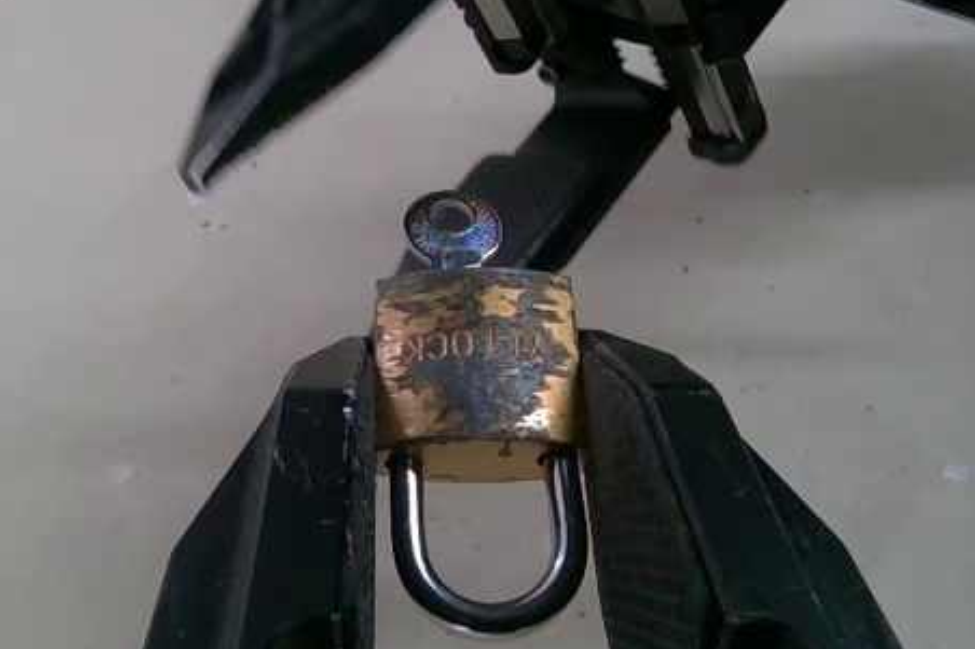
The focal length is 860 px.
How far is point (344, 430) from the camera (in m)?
0.074
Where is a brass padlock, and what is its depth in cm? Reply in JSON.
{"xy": [477, 402], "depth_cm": 9.1}
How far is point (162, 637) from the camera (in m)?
0.061
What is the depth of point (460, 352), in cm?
9.4
